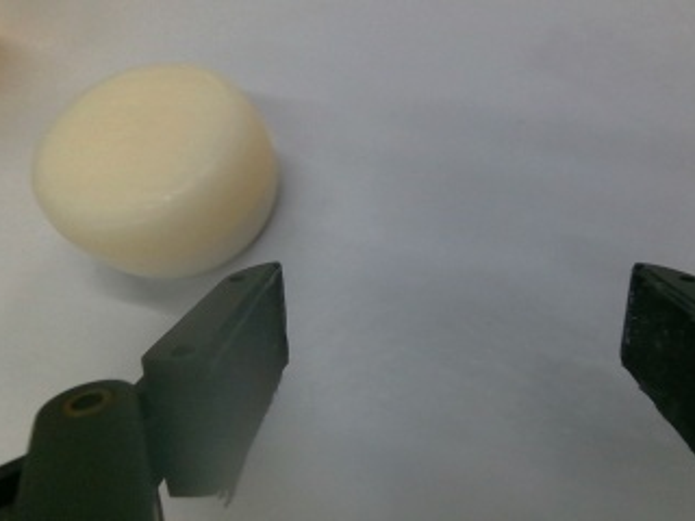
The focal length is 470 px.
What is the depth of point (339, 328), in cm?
14.5
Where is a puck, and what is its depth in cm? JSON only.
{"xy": [157, 166], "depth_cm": 13.3}
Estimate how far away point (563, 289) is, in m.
0.144
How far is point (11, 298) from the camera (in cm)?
15.8
